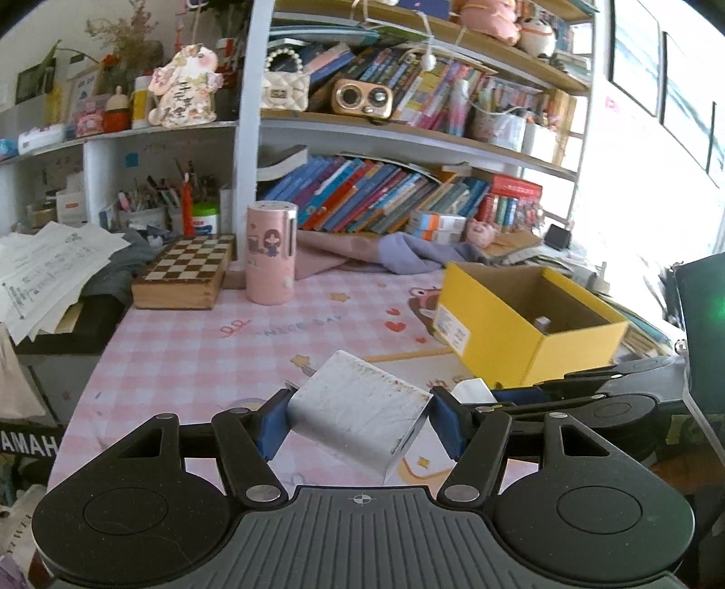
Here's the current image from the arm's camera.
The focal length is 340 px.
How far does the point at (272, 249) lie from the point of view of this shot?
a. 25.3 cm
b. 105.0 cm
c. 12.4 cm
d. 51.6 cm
d. 51.6 cm
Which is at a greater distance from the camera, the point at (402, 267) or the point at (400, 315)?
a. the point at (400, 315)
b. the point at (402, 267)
b. the point at (402, 267)
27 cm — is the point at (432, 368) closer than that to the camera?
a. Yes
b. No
b. No
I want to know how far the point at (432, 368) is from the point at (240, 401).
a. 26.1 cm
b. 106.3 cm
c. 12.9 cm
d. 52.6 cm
a. 26.1 cm
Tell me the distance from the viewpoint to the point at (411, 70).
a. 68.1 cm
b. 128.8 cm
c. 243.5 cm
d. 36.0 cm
a. 68.1 cm
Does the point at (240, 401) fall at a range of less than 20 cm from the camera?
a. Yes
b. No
b. No
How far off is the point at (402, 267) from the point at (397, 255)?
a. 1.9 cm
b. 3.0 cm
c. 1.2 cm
b. 3.0 cm
